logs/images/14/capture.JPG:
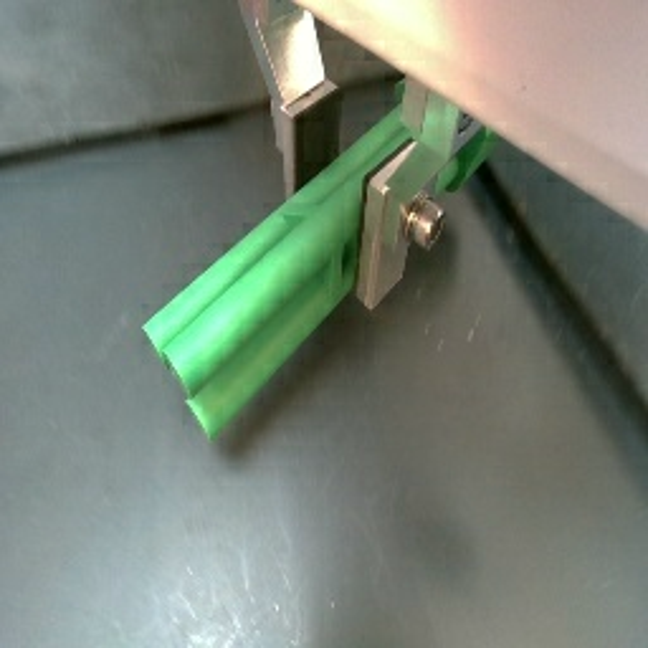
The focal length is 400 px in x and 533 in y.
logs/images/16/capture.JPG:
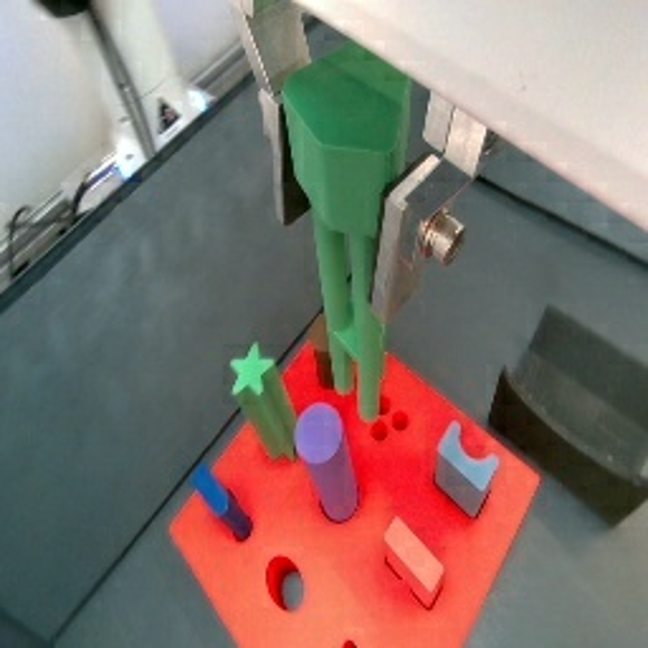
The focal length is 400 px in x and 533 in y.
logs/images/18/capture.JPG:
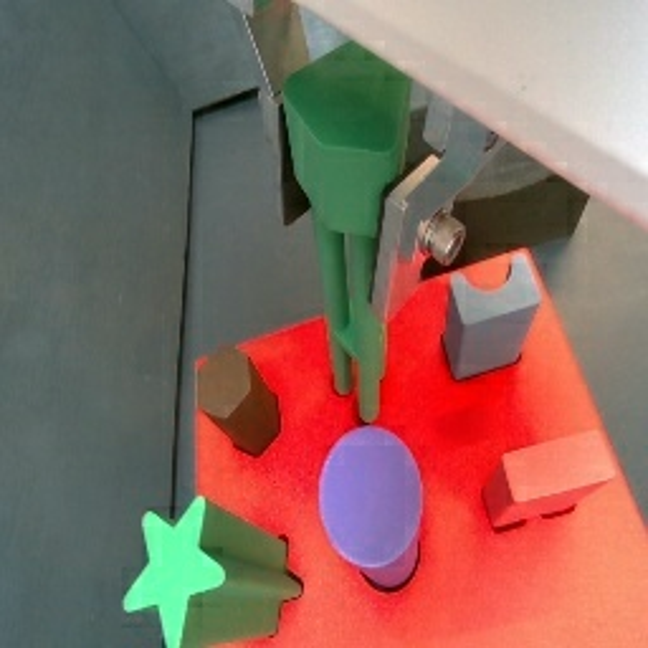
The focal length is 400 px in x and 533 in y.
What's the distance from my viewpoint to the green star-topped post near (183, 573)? 126 millimetres.
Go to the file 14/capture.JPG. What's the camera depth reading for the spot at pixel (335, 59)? 219 millimetres.
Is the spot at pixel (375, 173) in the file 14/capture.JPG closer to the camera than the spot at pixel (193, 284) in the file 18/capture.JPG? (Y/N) Y.
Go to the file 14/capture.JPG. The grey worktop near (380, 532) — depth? 124 millimetres.
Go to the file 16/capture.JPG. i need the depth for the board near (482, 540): 308 millimetres.
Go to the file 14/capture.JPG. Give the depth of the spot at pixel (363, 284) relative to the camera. 139 millimetres.
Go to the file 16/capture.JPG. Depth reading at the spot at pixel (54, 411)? 379 millimetres.
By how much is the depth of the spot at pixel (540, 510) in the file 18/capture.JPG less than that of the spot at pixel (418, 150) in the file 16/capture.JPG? 365 millimetres.
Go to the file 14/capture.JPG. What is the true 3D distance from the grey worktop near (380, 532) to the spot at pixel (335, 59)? 186 millimetres.
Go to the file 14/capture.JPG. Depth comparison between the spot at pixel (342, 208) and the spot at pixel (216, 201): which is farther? The spot at pixel (216, 201).
